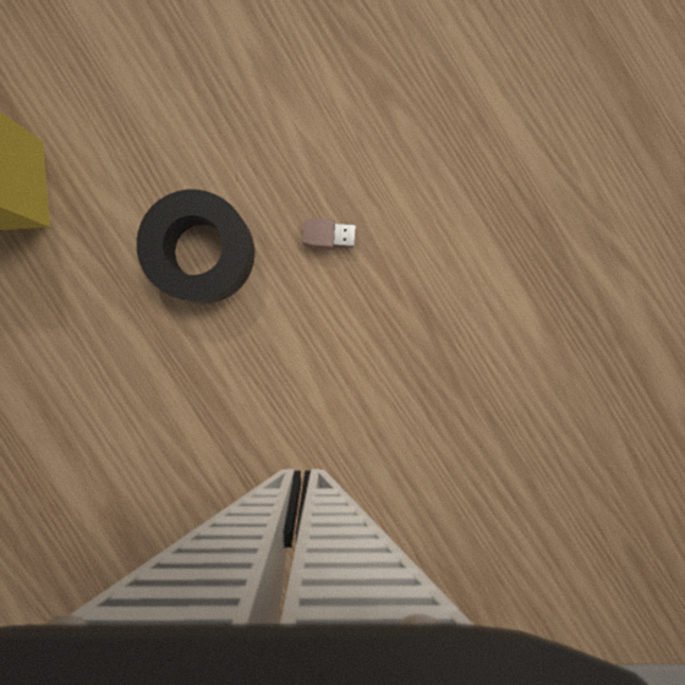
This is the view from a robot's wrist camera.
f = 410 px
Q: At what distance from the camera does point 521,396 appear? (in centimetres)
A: 24.9 centimetres.
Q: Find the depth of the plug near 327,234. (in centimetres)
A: 23.5 centimetres.
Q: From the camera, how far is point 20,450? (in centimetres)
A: 23.9 centimetres.
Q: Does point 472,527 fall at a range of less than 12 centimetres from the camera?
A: No.
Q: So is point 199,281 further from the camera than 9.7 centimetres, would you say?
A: Yes.
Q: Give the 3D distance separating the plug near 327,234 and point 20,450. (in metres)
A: 0.216 metres.
